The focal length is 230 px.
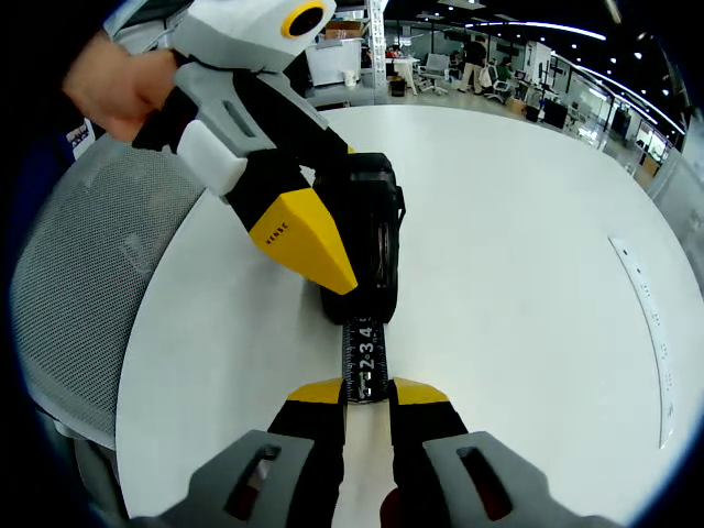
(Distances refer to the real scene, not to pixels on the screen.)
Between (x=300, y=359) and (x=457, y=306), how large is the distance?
10.8 centimetres

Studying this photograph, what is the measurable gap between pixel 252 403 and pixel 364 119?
0.462 meters

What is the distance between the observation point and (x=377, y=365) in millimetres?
111

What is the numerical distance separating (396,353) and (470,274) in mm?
81

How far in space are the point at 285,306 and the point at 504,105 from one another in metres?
5.123

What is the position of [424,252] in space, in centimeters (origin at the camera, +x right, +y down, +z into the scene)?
(4.9, -1.4, 17.6)

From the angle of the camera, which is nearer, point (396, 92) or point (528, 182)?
point (528, 182)

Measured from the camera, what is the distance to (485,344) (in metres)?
0.129

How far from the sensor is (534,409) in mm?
96

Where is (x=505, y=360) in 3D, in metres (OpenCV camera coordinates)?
(0.092, 0.057, 0.120)

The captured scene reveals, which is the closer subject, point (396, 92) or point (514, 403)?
point (514, 403)

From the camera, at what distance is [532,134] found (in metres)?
0.350

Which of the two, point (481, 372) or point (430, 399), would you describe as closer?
point (430, 399)

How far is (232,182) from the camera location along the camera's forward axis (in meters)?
0.080

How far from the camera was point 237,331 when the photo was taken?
5.87 inches

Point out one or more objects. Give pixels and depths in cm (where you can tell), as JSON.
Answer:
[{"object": "case", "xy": [369, 235], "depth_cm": 11.1}, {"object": "grey mesh chair", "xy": [77, 276]}, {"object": "blade", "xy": [363, 354], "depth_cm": 11.4}]

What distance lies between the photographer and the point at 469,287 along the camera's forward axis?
6.06 inches

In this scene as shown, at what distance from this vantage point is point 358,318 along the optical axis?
0.426ft
